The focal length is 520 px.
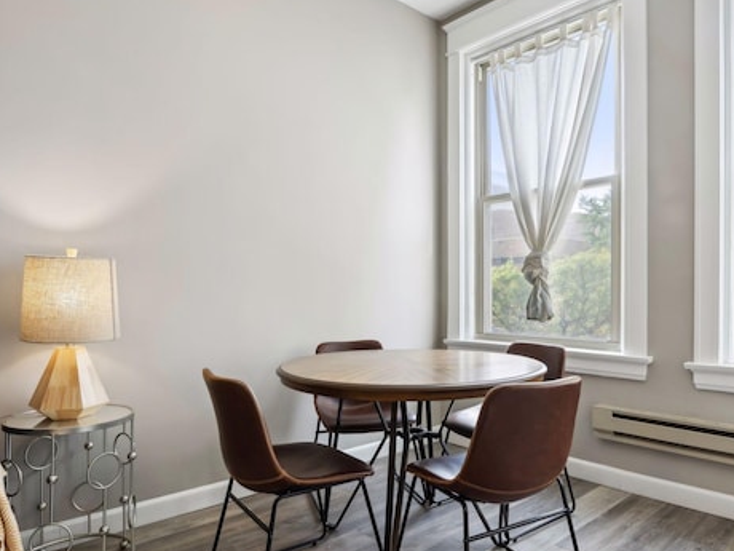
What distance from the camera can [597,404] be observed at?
2.88 m

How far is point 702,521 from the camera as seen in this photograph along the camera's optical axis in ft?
7.51

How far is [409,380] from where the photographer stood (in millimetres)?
1762

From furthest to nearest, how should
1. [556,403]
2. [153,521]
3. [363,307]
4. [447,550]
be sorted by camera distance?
[363,307] > [153,521] > [447,550] > [556,403]

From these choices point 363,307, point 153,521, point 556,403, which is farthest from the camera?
point 363,307

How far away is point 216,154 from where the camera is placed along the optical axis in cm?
284

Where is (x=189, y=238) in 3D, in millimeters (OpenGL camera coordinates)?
(-884, 180, -2740)

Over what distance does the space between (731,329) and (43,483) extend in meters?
3.23

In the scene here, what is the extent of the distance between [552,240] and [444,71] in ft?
5.30

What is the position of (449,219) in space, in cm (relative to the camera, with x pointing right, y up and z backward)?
(62, 41, -384)

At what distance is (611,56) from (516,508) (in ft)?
8.59

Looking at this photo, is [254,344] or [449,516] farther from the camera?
[254,344]

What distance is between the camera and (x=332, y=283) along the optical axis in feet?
10.8

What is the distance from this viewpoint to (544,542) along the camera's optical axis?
2.16 metres

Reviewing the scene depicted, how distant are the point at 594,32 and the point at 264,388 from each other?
9.25 ft

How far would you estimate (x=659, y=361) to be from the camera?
2.62 meters

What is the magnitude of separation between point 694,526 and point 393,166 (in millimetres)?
2736

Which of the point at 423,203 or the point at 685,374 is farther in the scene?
the point at 423,203

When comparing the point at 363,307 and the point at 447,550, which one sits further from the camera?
the point at 363,307

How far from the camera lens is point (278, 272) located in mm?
3039

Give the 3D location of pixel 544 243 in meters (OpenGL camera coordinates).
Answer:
(1.14, 0.20, -3.24)

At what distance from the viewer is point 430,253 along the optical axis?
3882mm

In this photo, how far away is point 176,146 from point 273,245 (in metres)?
0.69
